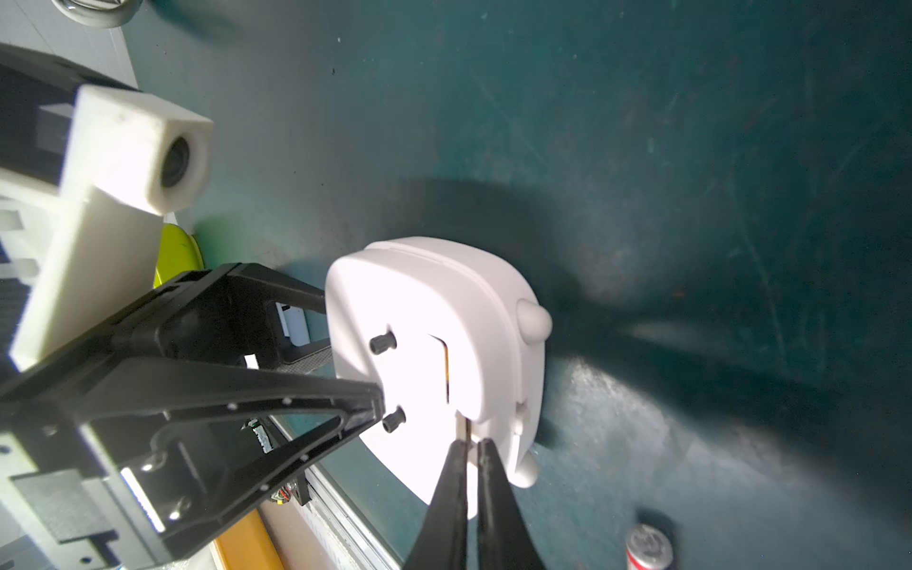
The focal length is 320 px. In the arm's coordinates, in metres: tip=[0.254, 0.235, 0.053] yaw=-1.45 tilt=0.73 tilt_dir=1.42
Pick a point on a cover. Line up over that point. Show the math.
Cover: pixel (419, 380)
Where the gripper would land: (491, 435)
Gap right in the picture ≈ -0.027 m
Gap up in the picture ≈ 0.011 m
Picture right, in the arm's axes = (cos(yaw), sin(yaw)) = (cos(-1.45), sin(-1.45)) = (0.121, -0.993)
Picture up, in the arm's axes = (-sin(yaw), cos(yaw)) = (0.993, 0.121)
Move = gap right × picture right + gap up × picture up = -0.027 × (0.121, -0.993) + 0.011 × (0.993, 0.121) = (0.008, 0.028) m
Goal = tip + move = (0.254, 0.235) + (0.008, 0.028) = (0.262, 0.263) m
Distance to move = √(0.008² + 0.028²) = 0.029 m
Lined up already (within 0.02 m)? 0.029 ≥ 0.02, so no
